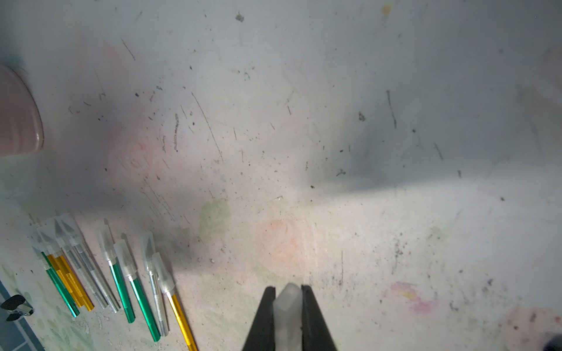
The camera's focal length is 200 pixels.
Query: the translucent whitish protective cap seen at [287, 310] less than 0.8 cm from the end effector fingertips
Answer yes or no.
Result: No.
